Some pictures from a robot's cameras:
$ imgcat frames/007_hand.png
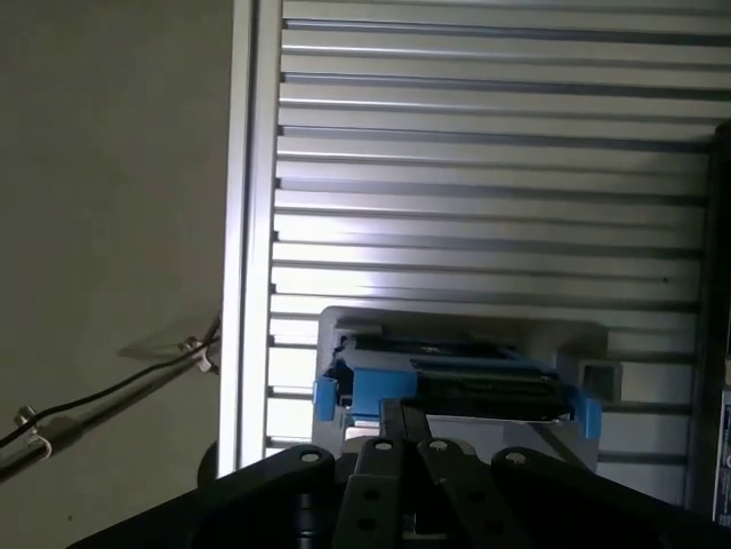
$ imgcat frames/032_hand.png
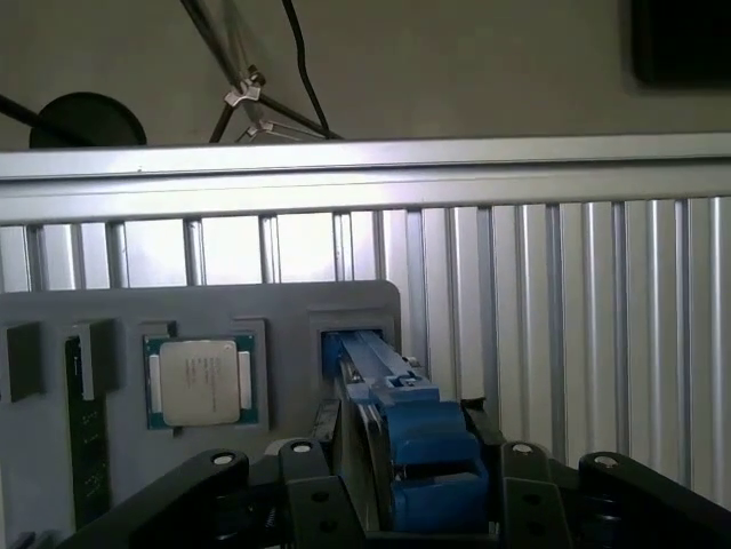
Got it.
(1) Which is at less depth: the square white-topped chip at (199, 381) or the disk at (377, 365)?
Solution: the disk
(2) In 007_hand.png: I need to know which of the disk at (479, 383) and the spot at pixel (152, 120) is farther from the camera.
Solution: the spot at pixel (152, 120)
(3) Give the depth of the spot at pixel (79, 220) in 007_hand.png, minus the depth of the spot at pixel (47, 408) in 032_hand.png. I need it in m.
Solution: 0.904 m
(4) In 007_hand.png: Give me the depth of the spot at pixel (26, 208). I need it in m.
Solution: ~1.129 m
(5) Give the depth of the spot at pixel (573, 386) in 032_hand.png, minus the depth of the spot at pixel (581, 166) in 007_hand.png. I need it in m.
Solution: -0.073 m
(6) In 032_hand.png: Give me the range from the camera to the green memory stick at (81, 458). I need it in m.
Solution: ~0.212 m
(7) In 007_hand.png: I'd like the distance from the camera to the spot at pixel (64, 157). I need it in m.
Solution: ~1.128 m
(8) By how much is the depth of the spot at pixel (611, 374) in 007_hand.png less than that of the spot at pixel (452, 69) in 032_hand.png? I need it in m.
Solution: 0.737 m
